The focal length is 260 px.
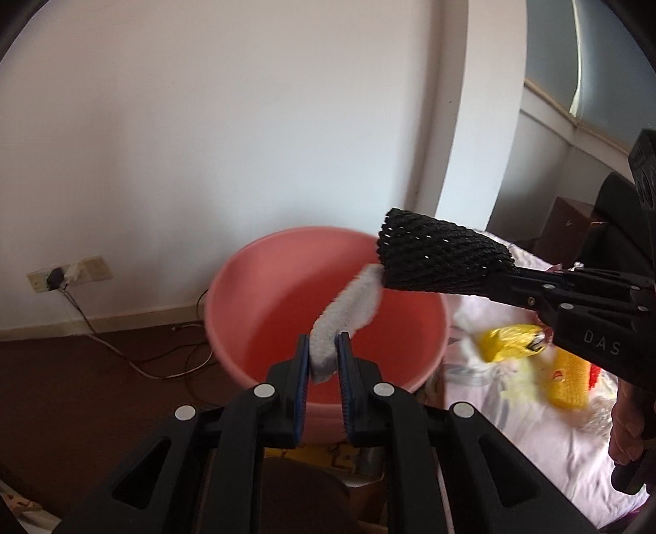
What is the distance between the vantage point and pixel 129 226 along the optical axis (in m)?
0.552

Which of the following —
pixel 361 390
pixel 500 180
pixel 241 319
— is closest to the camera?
pixel 361 390

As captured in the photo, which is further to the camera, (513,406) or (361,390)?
(513,406)

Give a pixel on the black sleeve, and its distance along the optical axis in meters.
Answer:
(440, 256), 0.170 meters

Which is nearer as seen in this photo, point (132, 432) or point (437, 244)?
point (437, 244)

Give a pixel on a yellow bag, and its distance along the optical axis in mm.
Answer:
(510, 340), 209 mm

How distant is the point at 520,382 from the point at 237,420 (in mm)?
274

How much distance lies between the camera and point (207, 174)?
0.560 meters

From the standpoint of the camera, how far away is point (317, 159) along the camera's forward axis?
628mm

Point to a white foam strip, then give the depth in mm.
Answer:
(347, 305), 139 mm

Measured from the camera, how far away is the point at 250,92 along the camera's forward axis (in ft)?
1.545

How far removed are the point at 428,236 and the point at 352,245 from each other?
0.496ft

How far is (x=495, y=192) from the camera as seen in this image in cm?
71.6

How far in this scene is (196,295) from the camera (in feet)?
2.523

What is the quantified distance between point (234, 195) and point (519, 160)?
1296 mm

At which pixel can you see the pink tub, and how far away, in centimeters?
(258, 286), 30.6 centimeters

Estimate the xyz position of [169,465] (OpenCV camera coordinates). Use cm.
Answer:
(-4.0, 5.0, 4.2)

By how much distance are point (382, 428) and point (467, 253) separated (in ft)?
0.470

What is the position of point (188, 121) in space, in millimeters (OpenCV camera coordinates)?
(-315, -334, 463)

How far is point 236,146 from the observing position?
21.40 inches

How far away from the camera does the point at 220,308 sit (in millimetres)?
229
